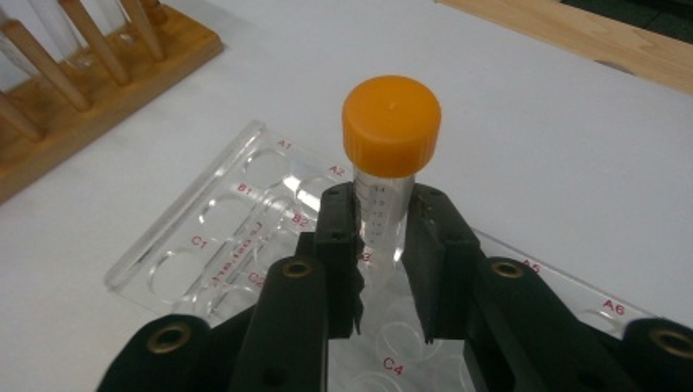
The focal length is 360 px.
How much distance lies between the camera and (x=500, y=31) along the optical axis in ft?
0.930

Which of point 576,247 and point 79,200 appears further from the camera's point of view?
point 79,200

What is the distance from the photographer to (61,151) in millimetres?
218

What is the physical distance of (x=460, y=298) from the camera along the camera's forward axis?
0.077 m

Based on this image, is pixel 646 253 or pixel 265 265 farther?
pixel 646 253

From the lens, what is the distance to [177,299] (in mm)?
110

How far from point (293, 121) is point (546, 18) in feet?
0.858

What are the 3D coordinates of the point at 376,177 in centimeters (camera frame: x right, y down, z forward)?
(0.6, -0.4, 7.2)

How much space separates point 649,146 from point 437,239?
23.2 cm

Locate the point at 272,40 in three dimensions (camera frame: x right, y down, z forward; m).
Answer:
(-0.059, -0.124, 0.283)

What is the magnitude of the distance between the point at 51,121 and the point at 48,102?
0.063 ft

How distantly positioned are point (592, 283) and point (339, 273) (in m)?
0.166

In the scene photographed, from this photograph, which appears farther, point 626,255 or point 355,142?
point 626,255

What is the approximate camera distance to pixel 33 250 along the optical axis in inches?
7.59

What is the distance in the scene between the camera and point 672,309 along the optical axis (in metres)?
0.172

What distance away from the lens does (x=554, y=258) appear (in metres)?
0.186

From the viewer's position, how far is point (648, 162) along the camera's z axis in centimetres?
21.6
